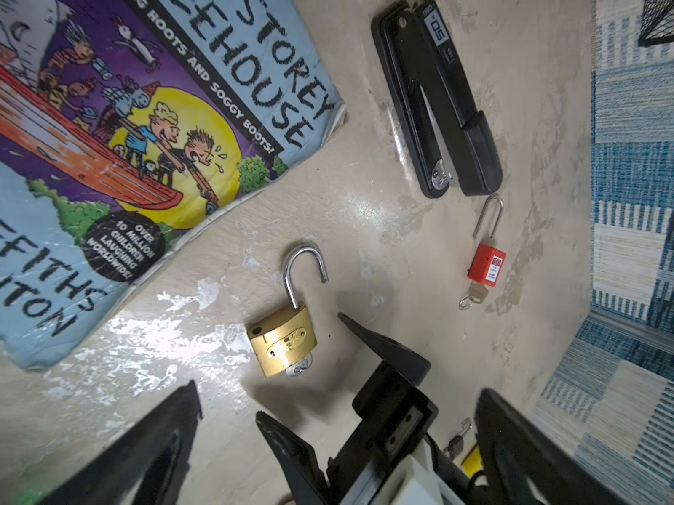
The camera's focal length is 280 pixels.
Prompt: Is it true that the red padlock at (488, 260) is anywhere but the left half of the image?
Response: yes

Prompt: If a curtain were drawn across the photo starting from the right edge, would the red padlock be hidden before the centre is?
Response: yes

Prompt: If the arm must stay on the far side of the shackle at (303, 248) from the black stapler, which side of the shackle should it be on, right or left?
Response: left

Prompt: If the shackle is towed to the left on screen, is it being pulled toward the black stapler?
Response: no

